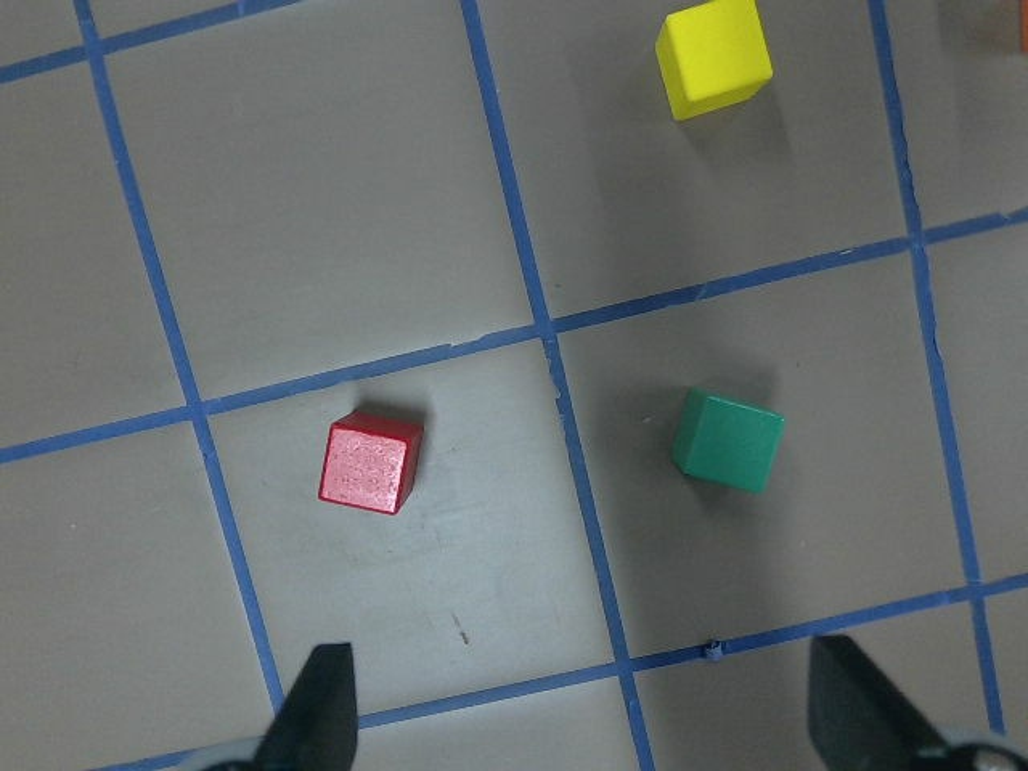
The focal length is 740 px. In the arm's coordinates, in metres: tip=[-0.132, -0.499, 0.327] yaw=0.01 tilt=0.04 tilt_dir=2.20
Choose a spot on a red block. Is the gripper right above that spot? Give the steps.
Red block: pixel (370, 466)
Spot straight below the gripper: (552, 434)
Gap right in the picture ≈ -0.110 m
Gap up in the picture ≈ -0.011 m
Picture right, in the arm's axes = (cos(yaw), sin(yaw)) = (cos(0.01), sin(0.01)) = (1.000, 0.010)
Picture up, in the arm's axes = (-sin(yaw), cos(yaw)) = (-0.010, 1.000)
Move = gap right × picture right + gap up × picture up = -0.110 × (1.000, 0.010) + (-0.011) × (-0.010, 1.000) = (-0.110, -0.012) m
Target = tip + move = (-0.132, -0.499) + (-0.110, -0.012) = (-0.242, -0.511) m
Length of the move = √((-0.110)² + (-0.012)²) = 0.111 m
Lined up (within 0.02 m)? 0.111 ≥ 0.02, so no
